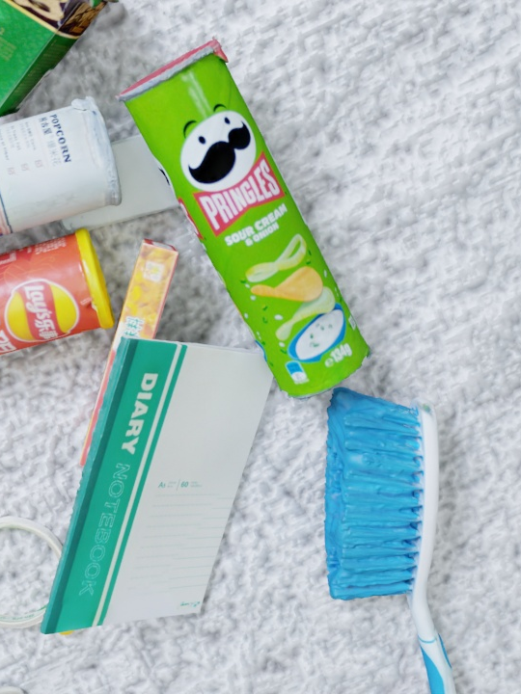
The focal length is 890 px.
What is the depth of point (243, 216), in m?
0.548
